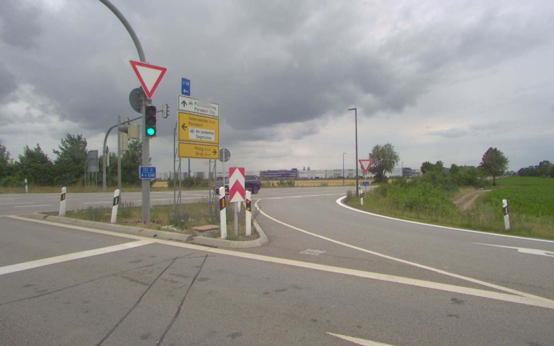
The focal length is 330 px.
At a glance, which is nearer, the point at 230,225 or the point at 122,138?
the point at 230,225

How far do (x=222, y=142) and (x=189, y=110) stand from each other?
1832 mm

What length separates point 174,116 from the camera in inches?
489

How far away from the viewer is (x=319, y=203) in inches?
844

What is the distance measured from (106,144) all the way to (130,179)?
10296mm

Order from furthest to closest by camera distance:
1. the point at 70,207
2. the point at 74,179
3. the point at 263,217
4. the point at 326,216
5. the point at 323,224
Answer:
the point at 74,179 → the point at 70,207 → the point at 326,216 → the point at 263,217 → the point at 323,224

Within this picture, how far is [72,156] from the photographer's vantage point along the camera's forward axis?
133 ft

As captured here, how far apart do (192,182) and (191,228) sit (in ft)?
123

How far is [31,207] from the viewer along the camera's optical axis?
1494 centimetres

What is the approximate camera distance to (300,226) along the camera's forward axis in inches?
392

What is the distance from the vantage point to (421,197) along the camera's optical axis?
18533mm

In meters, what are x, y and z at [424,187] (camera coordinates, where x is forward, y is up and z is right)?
(22.69, -0.99, 10.28)

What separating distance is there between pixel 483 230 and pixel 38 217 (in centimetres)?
1488

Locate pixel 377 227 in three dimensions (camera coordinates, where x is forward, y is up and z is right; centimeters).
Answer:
(1046, -167, 320)

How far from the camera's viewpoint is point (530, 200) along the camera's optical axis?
3333cm

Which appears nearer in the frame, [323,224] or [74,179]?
[323,224]

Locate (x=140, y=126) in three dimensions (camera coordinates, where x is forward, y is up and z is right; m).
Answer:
(10.06, 1.35, -4.14)

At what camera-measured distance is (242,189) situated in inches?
303

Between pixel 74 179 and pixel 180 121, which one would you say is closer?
pixel 180 121

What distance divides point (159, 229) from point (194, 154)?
5013mm

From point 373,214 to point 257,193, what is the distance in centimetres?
1693

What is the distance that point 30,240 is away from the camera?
7.47 meters

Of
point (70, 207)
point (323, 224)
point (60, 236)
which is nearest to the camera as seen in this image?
point (60, 236)
